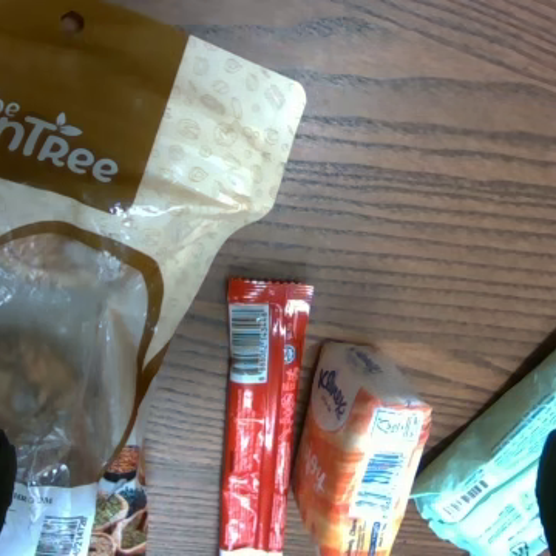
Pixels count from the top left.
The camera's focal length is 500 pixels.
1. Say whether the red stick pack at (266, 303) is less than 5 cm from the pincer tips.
no
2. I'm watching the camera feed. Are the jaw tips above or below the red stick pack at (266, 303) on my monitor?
below
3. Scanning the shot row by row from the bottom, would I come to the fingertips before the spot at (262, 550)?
no
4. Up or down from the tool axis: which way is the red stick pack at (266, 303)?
down
